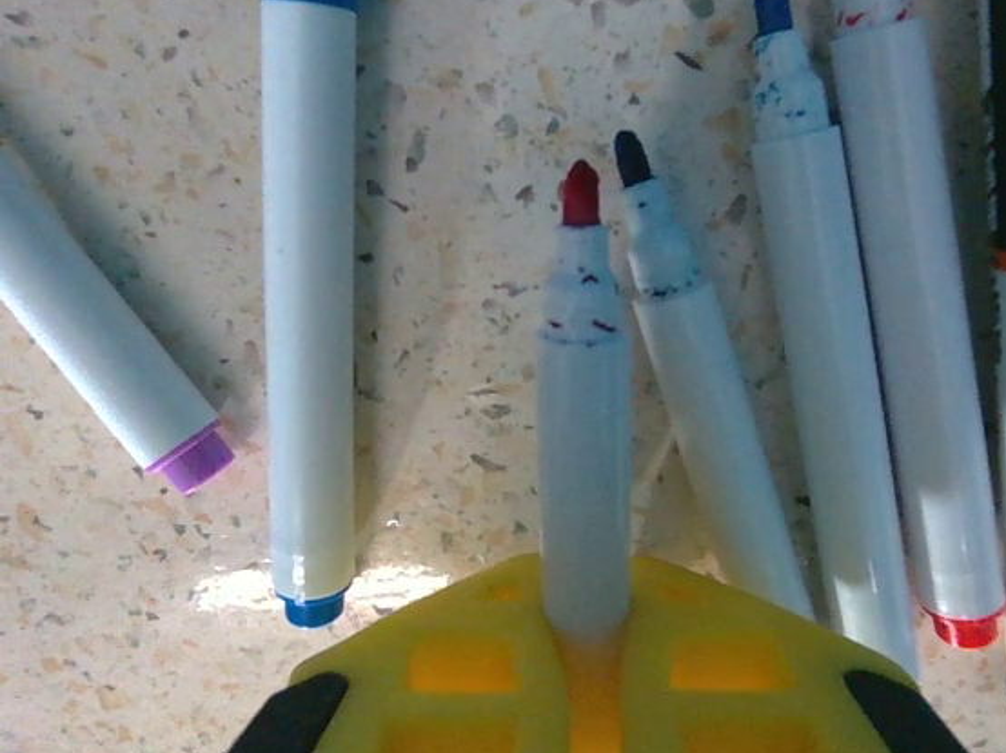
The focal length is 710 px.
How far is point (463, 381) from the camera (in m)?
0.087
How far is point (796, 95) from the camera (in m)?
0.071
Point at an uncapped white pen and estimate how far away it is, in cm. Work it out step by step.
Position in the image: (585, 416)
Edges: (583, 162), (583, 645)
Size in pixels = 645 - 162 = 483 px
Actual size: about 4.8 cm
Distance from the camera = focal length * actual size / size in pixels = 710 * 4.8 / 483 = 7.1 cm
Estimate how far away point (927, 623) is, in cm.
9.3
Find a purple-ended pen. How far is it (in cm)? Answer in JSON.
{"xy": [100, 352], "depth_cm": 8.3}
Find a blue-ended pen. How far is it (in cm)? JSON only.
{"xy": [311, 253], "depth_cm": 7.6}
